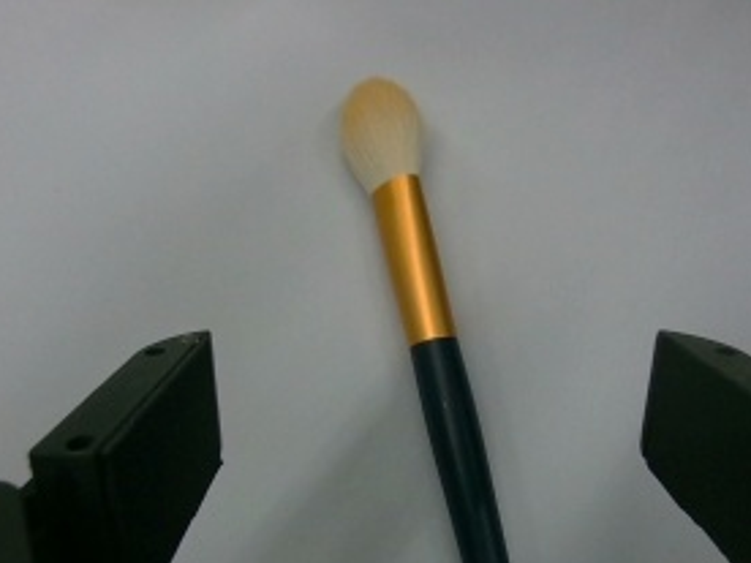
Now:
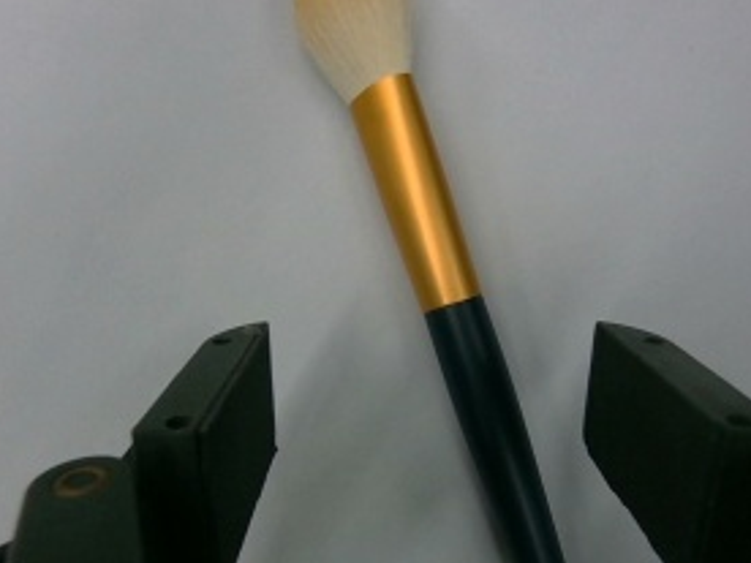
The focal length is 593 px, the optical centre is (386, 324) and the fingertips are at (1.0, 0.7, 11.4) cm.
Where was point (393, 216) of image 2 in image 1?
[394, 273]
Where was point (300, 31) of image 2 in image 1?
[341, 141]
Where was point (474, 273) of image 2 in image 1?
[452, 320]
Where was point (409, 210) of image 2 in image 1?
[407, 271]
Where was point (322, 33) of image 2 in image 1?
[357, 143]
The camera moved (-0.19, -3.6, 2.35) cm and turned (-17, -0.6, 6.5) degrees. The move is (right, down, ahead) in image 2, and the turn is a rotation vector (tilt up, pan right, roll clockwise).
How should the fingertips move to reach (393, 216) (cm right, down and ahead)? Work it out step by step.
Match in image 1: (394, 273)
Lens distortion: small
With the camera's turn undone = (394, 273) rotated by (17, 0.6, -6.5) degrees = (384, 85)
Parallax in y = 85 - 216 = -131 px
Pixels from centre = 85 - 324 = -239 px
Depth = (focal length * move down - pixels from centre * move ahead) / parallax = (593 * (-3.6) - (-239) * 2.35) / (-131) = (-2134.8 - (-561.65)) / (-131) = -1573.15 / (-131) = 12.0 cm
Right of the camera = (x - centre x) * depth / focal length = (393 - 386) * 12.0 / 593 = 0.1 cm
Down from the camera = (y - centre y) * depth / focal length = (216 - 324) * 12.0 / 593 = -2.2 cm
Offset = (right, down, depth) - fingertips = (0.1, -2.2, 12.0) - (1.0, 0.7, 11.4) = (-0.9, -2.9, 0.6) cm
Between the fingers? no
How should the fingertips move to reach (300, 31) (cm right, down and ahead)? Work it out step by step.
Match in image 1: (341, 141)
Lens distortion: small
With the camera's turn undone = (341, 141) rotated by (17, 0.6, -6.5) degrees = (306, -70)
Parallax in y = -70 - 31 = -101 px
Pixels from centre = -70 - 324 = -394 px
Depth = (focal length * move down - pixels from centre * move ahead) / parallax = (593 * (-3.6) - (-394) * 2.35) / (-101) = (-2134.8 - (-925.9)) / (-101) = -1208.9 / (-101) = 12.0 cm
Right of the camera = (x - centre x) * depth / focal length = (300 - 386) * 12.0 / 593 = -1.7 cm
Down from the camera = (y - centre y) * depth / focal length = (31 - 324) * 12.0 / 593 = -5.9 cm
Offset = (right, down, depth) - fingertips = (-1.7, -5.9, 12.0) - (1.0, 0.7, 11.4) = (-2.7, -6.6, 0.6) cm
Between the fingers? no
